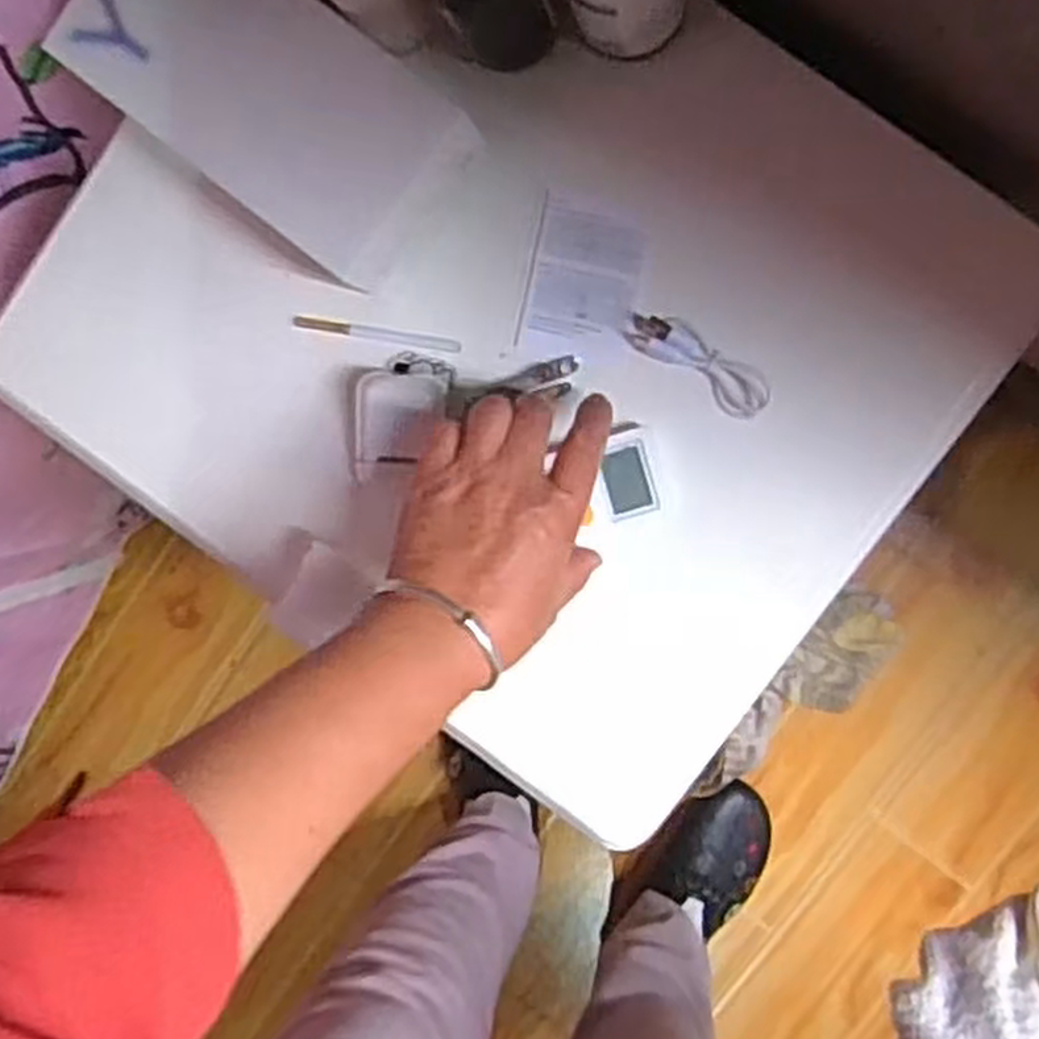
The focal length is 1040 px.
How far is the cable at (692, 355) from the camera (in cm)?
51.1
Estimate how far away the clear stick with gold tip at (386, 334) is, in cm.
54.1
